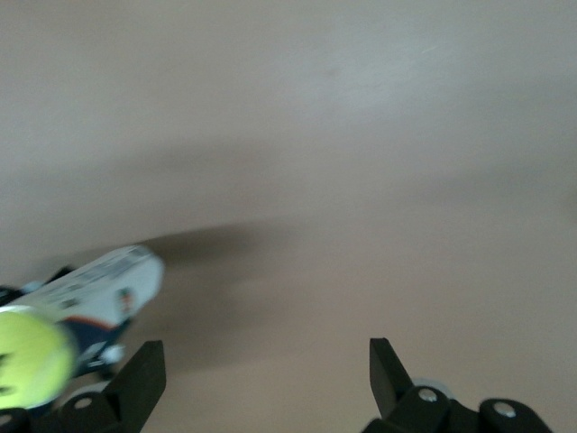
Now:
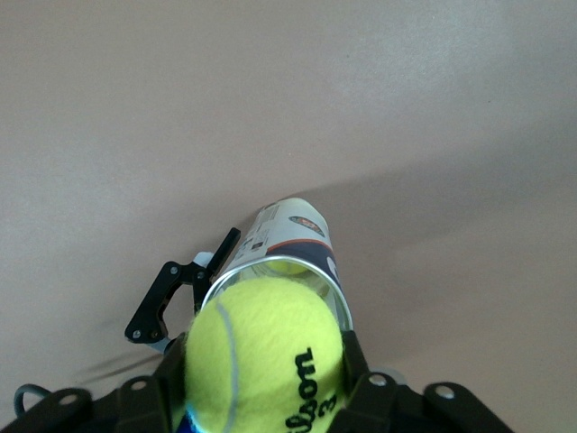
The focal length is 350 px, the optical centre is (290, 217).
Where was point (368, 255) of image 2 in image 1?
[203, 292]
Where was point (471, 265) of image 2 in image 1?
[284, 314]
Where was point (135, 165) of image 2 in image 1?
[10, 183]
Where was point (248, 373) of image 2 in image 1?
out of view
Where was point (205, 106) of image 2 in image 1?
[81, 149]
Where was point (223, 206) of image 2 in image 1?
[86, 231]
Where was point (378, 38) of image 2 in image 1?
[234, 129]
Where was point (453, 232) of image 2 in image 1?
[272, 287]
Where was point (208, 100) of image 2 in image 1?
[84, 144]
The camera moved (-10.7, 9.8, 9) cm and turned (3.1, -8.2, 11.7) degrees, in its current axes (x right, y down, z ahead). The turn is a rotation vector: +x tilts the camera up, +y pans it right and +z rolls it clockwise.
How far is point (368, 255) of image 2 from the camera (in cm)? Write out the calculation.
In image 1: (203, 292)
Lens distortion: small
With the camera's turn undone = (203, 292) rotated by (-3.1, 8.2, -11.7) degrees = (272, 321)
Disparity in x = 272 - 368 = -96 px
Pixels from centre = 272 - 290 = -18 px
Depth = (focal length * move right - pixels from centre * move ahead) / disparity = (350 * (-10.7) - (-18) * 9) / (-96) = (-3745 - (-162)) / (-96) = -3583 / (-96) = 37.3 cm
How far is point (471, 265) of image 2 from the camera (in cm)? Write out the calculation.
In image 1: (284, 314)
Lens distortion: small
With the camera's turn undone = (284, 314) rotated by (-3.1, 8.2, -11.7) degrees = (357, 330)
Disparity in x = 357 - 471 = -114 px
Pixels from centre = 357 - 290 = 67 px
Depth = (focal length * move right - pixels from centre * move ahead) / disparity = (350 * (-10.7) - 67 * 9) / (-114) = (-3745 - 603) / (-114) = -4348 / (-114) = 38.1 cm
